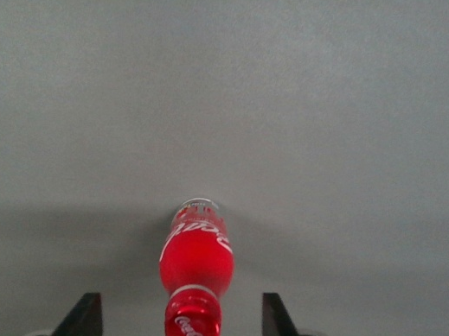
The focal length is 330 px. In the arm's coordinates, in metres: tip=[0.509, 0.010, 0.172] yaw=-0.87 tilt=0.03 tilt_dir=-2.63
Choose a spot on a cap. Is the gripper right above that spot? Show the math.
Cap: pixel (192, 324)
Spot straight below the gripper: (183, 262)
Error right in the picture ≈ 0.007 m
Error up in the picture ≈ -0.016 m
Picture right, in the arm's axes = (cos(yaw), sin(yaw)) = (cos(-0.87), sin(-0.87)) = (0.645, -0.764)
Picture up, in the arm's axes = (-sin(yaw), cos(yaw)) = (0.764, 0.645)
Move = error right * picture right + error up * picture up = 0.007 * (0.645, -0.764) + (-0.016) * (0.764, 0.645) = (-0.008, -0.016) m
New position = tip + move = (0.509, 0.010) + (-0.008, -0.016) = (0.501, -0.006) m
Length of the move = sqrt((-0.008)^2 + (-0.016)^2) = 0.018 m
Lined up (within 0.02 m)? 0.018 < 0.02, so yes
